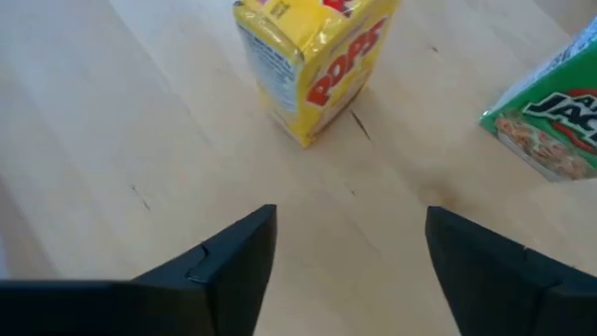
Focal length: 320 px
- the yellow box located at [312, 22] target offset from the jaw tips: left by 1.4 centimeters, up by 6.4 centimeters, forward by 4.0 centimeters
